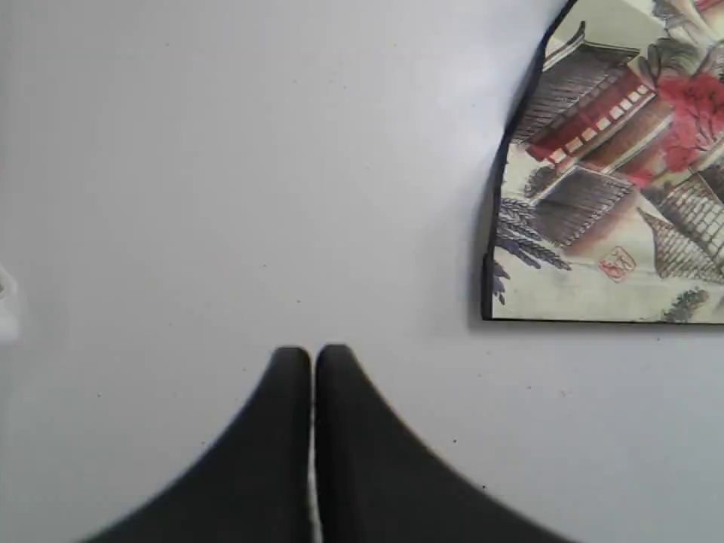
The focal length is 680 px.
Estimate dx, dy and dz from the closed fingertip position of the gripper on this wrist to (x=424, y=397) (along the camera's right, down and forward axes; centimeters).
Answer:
(3.7, 3.6, 20.1)

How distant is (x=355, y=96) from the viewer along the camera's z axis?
336 millimetres

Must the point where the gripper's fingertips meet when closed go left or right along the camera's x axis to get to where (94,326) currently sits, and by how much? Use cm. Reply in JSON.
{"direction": "left", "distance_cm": 11.6}

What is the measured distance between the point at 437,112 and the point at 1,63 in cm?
21.6

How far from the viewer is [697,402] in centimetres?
33.8

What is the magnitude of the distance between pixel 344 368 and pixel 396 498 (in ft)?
0.123

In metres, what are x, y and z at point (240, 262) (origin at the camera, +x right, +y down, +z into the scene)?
(-0.058, -0.004, 0.321)

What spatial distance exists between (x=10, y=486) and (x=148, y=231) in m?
0.129

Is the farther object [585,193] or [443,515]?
[585,193]

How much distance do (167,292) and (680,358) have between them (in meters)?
0.244

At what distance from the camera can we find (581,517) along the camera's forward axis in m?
0.326

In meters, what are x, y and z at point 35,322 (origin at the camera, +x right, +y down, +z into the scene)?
(-0.151, 0.024, 0.308)

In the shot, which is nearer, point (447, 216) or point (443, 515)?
point (443, 515)

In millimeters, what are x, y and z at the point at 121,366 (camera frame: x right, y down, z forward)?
(-111, 44, 310)

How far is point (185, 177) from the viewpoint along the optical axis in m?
0.322

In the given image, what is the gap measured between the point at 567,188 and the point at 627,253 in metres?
0.041

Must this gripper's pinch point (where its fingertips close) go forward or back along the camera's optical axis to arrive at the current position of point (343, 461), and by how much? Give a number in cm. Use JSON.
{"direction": "back", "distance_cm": 4.2}

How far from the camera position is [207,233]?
321mm

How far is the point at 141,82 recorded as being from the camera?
32.5cm

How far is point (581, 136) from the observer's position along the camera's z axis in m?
0.344

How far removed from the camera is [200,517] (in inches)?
2.57

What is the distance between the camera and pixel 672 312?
336 millimetres

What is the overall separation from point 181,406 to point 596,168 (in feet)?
0.758

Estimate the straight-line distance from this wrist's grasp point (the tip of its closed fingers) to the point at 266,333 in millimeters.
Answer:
200

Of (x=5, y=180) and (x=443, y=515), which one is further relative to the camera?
(x=5, y=180)
